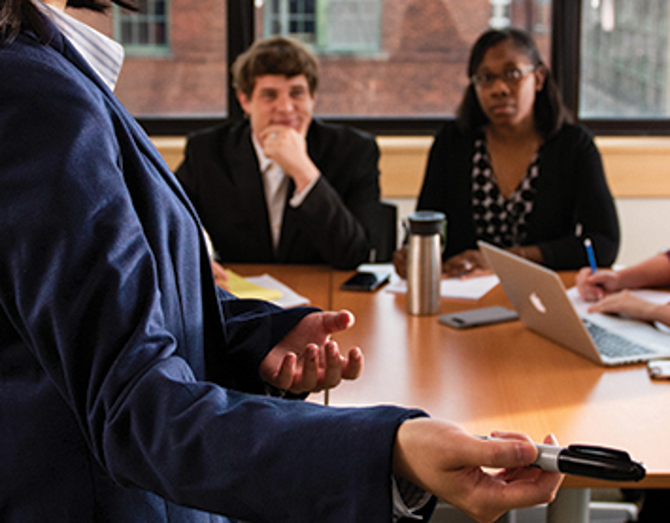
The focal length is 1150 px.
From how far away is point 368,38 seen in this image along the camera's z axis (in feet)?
15.0

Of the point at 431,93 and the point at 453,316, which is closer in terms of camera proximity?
the point at 453,316

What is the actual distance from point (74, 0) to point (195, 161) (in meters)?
2.25

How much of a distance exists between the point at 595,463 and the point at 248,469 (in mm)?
243

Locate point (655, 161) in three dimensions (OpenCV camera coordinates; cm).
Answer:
(123, -38, 433)

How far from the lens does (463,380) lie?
223 cm

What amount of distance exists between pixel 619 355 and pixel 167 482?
167 centimetres

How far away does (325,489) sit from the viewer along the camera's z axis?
0.80m

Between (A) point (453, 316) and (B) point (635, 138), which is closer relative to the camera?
(A) point (453, 316)

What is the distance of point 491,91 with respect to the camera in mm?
3468

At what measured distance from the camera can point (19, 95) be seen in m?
0.90

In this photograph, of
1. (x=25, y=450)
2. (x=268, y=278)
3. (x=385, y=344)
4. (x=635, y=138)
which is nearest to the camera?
(x=25, y=450)

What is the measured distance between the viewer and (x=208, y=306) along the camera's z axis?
110 centimetres

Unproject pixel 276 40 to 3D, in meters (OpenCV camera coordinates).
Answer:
(-0.17, -0.65, 3.38)

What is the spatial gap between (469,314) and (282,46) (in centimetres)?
110

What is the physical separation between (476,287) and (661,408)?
0.90 metres

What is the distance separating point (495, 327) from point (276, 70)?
3.70 feet

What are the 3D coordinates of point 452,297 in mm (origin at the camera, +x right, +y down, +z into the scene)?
(291, 88, 2862)

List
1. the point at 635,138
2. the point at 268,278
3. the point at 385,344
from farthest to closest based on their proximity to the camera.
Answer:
1. the point at 635,138
2. the point at 268,278
3. the point at 385,344

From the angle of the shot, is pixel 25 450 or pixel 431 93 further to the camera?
pixel 431 93

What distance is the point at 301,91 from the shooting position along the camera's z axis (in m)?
3.32

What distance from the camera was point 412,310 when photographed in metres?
2.70

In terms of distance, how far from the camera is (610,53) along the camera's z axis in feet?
14.9
